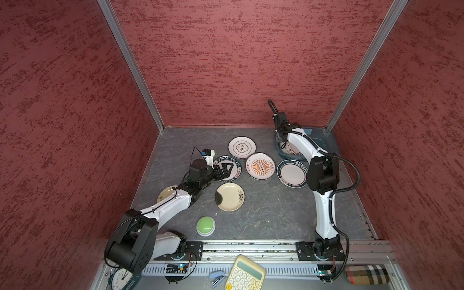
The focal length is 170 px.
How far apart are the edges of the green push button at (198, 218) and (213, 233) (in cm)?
9.3
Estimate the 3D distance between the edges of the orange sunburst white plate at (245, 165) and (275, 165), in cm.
17.8
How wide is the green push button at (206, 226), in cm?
8.5
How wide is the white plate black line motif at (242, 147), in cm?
17.9
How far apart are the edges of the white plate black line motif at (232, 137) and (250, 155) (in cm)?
16.7
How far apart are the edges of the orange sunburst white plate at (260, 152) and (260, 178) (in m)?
0.165
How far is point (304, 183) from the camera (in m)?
0.958
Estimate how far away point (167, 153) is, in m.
1.099
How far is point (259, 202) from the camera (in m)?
0.897
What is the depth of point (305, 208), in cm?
88.5
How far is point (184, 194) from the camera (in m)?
0.601
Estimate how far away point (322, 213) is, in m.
0.637
